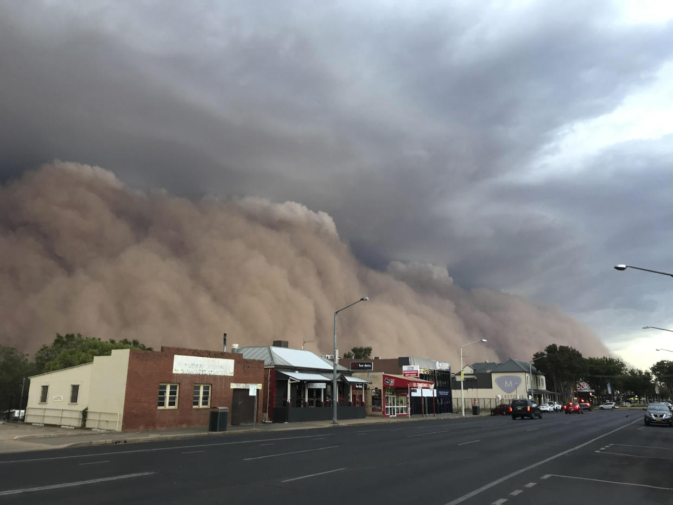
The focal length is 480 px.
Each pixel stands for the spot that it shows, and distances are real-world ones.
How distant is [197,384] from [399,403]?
3006 centimetres

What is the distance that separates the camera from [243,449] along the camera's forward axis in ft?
62.9

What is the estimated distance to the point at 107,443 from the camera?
22266 mm

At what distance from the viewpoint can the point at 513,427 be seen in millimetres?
34656

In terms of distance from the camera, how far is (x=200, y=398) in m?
32.5

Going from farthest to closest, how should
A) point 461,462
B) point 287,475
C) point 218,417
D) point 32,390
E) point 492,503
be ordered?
point 32,390 > point 218,417 > point 461,462 > point 287,475 > point 492,503

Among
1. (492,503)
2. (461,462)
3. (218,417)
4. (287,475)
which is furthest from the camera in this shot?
(218,417)

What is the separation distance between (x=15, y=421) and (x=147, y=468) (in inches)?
1267

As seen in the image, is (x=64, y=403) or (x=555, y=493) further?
(x=64, y=403)

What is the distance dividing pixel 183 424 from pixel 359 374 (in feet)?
88.2

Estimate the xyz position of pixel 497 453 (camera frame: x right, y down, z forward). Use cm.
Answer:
(602, 750, 1798)

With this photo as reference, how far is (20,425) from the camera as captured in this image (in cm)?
3209

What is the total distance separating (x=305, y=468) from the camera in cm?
1367

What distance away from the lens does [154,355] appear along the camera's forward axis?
99.2 ft

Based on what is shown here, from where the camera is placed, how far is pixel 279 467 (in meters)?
13.9

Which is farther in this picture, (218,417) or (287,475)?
(218,417)

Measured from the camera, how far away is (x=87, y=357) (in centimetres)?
6225

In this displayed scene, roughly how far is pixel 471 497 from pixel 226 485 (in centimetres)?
536

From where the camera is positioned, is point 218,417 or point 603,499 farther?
point 218,417

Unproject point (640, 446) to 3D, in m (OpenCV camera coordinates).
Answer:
(13.56, 8.64, 21.48)

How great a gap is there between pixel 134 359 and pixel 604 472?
988 inches

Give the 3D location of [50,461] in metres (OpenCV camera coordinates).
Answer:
(-9.14, 6.68, 15.39)

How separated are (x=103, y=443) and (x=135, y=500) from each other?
14961 mm
